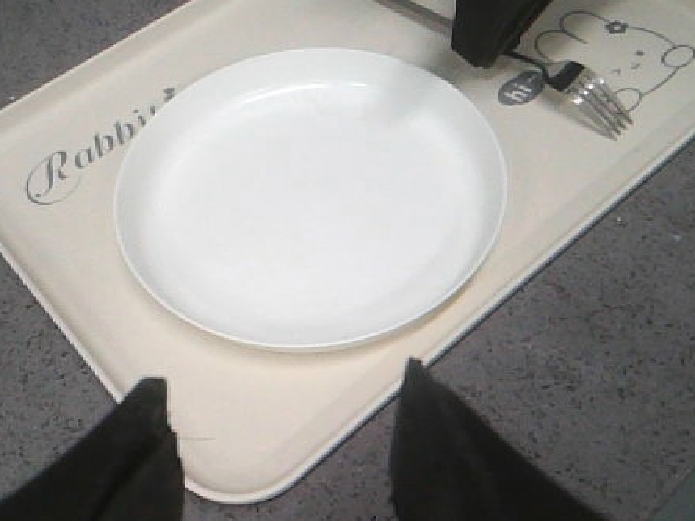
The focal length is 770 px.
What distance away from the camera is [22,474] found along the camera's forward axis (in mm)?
302

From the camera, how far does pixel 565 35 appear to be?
1.423 feet

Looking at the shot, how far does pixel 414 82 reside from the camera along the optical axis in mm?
401

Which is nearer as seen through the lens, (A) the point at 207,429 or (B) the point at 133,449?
(B) the point at 133,449

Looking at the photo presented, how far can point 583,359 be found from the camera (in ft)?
1.055

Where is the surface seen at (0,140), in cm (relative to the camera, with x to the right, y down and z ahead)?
(-18.9, -6.6, 40.9)

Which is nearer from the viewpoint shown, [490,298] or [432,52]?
[490,298]

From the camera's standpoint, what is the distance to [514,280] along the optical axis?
340mm

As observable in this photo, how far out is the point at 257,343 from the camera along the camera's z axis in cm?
31.8

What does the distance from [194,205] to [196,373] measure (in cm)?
9.1

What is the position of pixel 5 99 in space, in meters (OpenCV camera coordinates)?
(-0.198, -0.093, 0.433)

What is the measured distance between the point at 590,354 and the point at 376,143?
146mm

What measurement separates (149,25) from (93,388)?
0.229 meters

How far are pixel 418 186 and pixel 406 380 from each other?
0.257 m

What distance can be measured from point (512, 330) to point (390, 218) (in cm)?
7.7

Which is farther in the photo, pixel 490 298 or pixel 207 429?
pixel 490 298

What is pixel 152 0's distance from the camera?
18.92 inches

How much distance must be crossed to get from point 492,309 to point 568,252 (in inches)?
1.83

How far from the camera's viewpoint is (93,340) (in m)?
0.334

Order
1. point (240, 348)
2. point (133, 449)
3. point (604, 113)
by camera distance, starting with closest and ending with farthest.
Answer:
1. point (133, 449)
2. point (240, 348)
3. point (604, 113)

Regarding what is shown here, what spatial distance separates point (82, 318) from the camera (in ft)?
1.121

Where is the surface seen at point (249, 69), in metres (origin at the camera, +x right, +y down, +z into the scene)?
(-0.053, -0.103, 0.411)

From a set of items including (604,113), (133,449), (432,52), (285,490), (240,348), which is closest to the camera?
(133,449)
